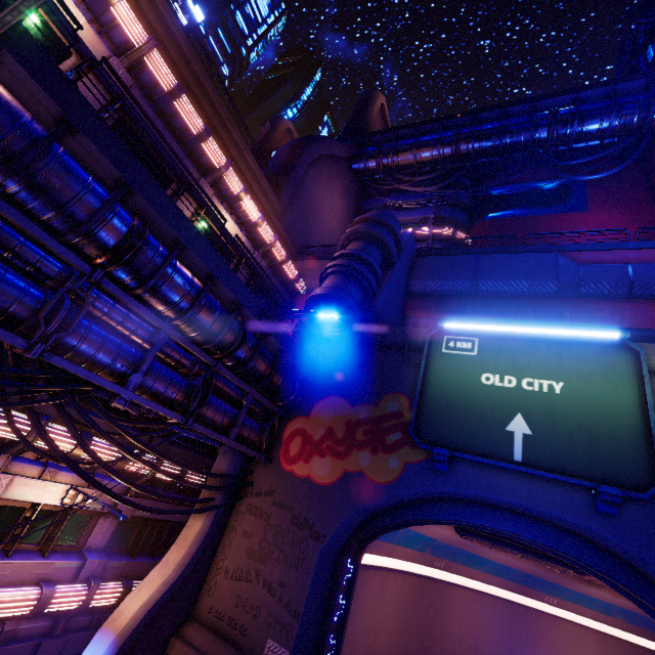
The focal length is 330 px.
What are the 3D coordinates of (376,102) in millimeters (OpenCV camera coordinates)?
(6146, -28402, 41406)

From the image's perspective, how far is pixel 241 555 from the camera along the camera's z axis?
1379 cm

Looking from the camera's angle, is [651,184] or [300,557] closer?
[300,557]

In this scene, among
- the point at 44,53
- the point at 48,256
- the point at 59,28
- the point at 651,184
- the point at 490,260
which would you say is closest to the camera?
the point at 44,53

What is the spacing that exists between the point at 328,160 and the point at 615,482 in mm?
32464

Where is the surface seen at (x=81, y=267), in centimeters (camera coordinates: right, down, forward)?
(-601, -146, 799)

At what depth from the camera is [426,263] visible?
68.1 feet

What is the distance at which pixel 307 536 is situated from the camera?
1326cm

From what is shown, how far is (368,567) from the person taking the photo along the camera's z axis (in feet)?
63.8

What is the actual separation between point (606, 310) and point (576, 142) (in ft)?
78.5

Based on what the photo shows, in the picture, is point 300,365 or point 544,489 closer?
point 544,489

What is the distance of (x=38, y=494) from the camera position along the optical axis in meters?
11.0

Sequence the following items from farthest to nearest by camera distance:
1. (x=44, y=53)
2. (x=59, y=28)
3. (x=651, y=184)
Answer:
(x=651, y=184)
(x=59, y=28)
(x=44, y=53)

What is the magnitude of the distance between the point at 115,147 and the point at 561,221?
34.5 meters

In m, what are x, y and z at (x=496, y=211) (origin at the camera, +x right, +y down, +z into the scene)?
(17.24, -11.83, 33.34)

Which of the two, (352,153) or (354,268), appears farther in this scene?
(352,153)

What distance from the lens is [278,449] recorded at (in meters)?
15.8

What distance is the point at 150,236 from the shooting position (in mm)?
9211

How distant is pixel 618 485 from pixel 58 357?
16222 millimetres

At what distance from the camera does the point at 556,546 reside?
12.4 meters

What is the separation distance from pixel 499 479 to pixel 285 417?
952cm

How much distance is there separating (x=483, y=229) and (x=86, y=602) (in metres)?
37.4

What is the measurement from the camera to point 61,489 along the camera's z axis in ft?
38.0
